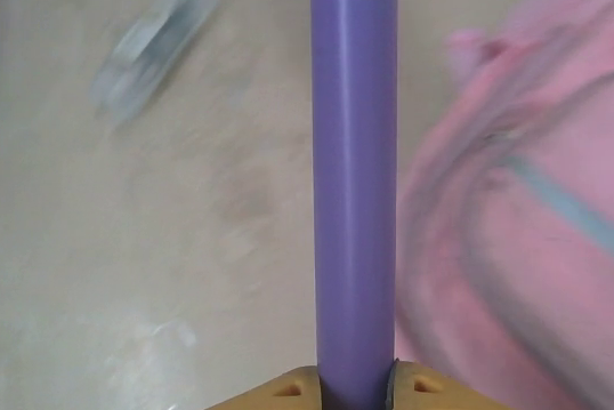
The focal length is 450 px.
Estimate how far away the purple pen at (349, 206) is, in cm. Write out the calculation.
True size ≈ 1.6 cm
Endpoints: (314, 206), (394, 206)
Size in pixels = 394 - 314 = 80 px
Distance from the camera = focal length × true size / size in pixels = 450 × 1.6 / 80 = 9.0 cm
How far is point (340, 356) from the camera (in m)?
0.086
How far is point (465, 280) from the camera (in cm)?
19.7
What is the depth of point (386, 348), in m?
0.088
